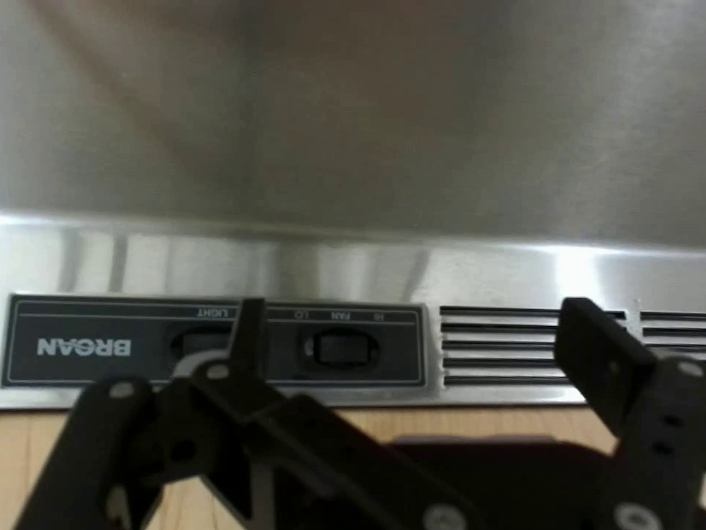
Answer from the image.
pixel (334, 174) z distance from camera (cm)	17.7
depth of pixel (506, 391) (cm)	21.1
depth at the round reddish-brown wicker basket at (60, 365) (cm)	Not visible
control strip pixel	(287, 338)
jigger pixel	Not in the image
